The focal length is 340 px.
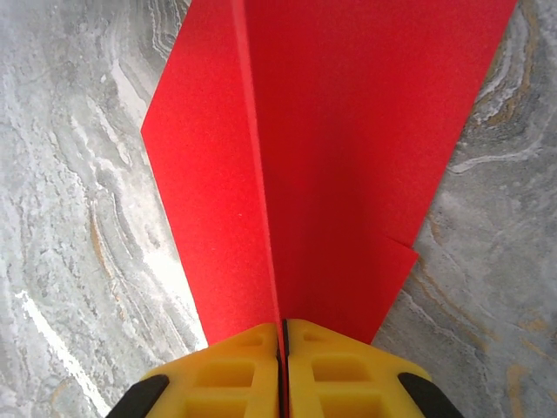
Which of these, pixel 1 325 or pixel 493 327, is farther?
pixel 1 325

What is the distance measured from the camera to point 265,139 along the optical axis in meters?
0.10

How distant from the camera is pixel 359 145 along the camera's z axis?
93 mm

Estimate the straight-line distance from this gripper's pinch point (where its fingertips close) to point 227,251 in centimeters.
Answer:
3.0

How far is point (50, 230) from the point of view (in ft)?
0.41

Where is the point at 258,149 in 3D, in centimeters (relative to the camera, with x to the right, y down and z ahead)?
(-0.6, -1.8, 10.1)

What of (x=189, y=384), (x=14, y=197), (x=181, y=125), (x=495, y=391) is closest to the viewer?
(x=189, y=384)

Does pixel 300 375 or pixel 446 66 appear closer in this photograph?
pixel 300 375

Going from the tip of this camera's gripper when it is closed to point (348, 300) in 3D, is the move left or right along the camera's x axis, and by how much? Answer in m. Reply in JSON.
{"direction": "right", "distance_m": 0.018}

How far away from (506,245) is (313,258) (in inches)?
1.90

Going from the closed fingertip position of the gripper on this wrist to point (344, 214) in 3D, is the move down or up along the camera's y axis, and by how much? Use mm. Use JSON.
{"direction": "up", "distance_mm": 34}

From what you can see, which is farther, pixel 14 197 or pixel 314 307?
pixel 14 197

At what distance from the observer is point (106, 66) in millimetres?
124

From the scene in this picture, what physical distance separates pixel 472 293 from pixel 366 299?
26 mm

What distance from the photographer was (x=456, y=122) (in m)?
0.09

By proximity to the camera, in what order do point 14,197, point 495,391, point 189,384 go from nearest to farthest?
point 189,384 < point 495,391 < point 14,197

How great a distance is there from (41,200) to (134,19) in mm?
76

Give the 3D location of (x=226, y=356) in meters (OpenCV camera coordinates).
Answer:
(-0.011, 0.031, 0.071)

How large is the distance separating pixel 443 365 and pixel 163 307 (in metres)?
0.08

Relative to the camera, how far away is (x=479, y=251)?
85 mm

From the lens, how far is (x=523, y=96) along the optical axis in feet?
0.28

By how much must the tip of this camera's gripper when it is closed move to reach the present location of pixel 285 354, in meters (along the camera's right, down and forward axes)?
(0.000, -0.003, -0.018)

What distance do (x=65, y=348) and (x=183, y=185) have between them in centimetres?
7.4

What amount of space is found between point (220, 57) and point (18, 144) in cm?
9.2

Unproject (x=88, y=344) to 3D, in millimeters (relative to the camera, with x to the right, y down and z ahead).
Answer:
(-66, 47, 117)

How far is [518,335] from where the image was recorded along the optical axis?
0.08 metres

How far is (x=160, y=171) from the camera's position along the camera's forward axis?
0.11 metres
